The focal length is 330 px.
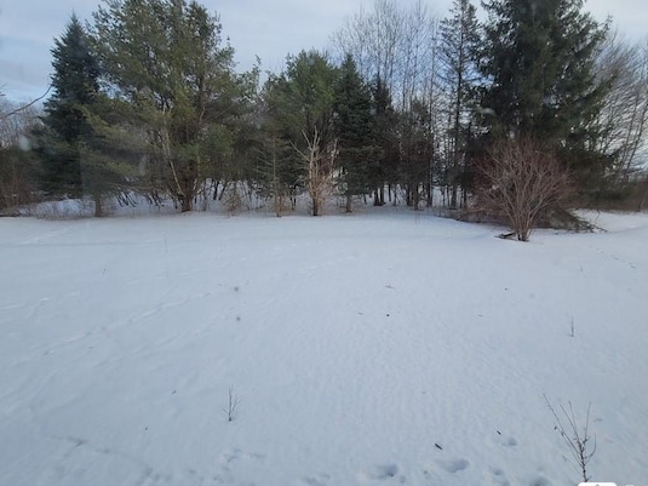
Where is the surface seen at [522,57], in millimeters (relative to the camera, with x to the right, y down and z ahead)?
(8074, -7515, 12414)

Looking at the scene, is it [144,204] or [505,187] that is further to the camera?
[144,204]

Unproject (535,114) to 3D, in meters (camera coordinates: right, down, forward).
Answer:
(8.48, -5.12, 12.27)

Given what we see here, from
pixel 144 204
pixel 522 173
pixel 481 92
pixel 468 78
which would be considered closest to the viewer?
pixel 522 173

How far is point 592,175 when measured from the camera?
12.0 meters

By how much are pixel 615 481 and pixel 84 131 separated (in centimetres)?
2057

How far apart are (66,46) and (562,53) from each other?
21.9 metres

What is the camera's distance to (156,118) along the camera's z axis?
13.5 metres

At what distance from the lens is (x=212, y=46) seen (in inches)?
604

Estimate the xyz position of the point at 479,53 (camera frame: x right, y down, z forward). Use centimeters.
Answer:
(699, -850, 1389)

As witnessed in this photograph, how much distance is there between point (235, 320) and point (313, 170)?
1264 centimetres

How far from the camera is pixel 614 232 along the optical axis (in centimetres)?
1218

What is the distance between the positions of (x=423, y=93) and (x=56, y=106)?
19.3 meters

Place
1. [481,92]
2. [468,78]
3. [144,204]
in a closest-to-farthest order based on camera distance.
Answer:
1. [481,92]
2. [468,78]
3. [144,204]

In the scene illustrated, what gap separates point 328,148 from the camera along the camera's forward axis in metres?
16.7

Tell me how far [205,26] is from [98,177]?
8.82m

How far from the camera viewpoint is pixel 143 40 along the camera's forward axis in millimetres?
14110

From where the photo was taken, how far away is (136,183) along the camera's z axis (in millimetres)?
16308

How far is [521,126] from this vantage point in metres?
12.8

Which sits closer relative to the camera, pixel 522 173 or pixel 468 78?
pixel 522 173

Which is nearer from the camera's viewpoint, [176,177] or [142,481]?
[142,481]

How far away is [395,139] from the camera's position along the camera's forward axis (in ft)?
60.6

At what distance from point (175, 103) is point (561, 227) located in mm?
17291
